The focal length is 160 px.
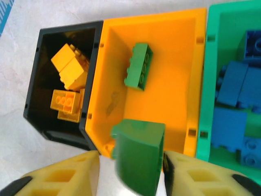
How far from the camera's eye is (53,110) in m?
0.278

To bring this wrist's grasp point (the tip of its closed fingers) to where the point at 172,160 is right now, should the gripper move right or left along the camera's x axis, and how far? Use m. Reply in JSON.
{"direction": "right", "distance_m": 0.020}

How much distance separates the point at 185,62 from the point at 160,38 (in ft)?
0.173

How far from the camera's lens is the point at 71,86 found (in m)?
0.244

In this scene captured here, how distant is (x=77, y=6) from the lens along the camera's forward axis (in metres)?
0.339

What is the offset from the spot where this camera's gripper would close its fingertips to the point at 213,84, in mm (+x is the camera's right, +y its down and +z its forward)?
(75, -48, 49)

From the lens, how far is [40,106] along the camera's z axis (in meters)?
0.256

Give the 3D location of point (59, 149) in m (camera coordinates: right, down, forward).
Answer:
(-0.132, 0.098, 0.306)

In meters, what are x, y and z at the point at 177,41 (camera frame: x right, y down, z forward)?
(0.063, -0.073, 0.206)

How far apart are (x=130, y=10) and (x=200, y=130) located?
240 millimetres

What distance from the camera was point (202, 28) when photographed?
6.10 inches

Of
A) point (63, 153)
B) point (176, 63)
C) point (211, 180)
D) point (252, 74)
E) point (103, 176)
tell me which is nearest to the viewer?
point (211, 180)

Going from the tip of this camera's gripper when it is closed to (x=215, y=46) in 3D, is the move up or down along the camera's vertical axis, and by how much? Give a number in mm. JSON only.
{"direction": "up", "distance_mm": 83}

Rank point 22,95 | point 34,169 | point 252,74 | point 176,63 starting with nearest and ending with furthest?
point 252,74 < point 176,63 < point 34,169 < point 22,95

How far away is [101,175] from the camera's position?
26.3cm

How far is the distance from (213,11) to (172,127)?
145mm

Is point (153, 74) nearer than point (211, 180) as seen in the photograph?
No

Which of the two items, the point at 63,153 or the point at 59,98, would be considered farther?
the point at 63,153

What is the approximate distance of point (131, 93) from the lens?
25.7 cm

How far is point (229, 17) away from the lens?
153 millimetres

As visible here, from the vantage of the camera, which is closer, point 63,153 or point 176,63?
point 176,63

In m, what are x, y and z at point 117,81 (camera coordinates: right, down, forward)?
(-0.016, -0.024, 0.229)

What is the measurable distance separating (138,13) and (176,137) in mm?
213

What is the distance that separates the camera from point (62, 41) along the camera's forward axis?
0.841 ft

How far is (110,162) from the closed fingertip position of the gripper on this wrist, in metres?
0.183

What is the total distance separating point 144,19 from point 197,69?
0.275ft

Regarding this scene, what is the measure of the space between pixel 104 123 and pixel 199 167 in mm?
154
